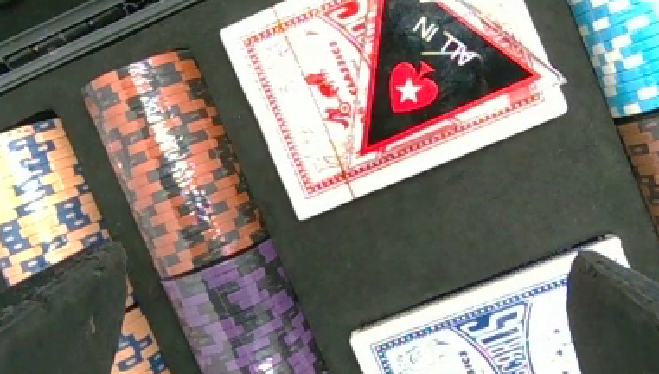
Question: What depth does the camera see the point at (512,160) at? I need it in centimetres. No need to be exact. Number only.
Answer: 23

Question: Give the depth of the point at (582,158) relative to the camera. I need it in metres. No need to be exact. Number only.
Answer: 0.23

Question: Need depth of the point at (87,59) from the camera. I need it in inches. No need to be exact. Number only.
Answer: 10

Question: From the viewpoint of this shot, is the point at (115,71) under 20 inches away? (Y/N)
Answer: Y.

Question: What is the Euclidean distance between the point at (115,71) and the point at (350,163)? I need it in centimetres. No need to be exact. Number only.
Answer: 8

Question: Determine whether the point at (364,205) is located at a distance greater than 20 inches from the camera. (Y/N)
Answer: N.

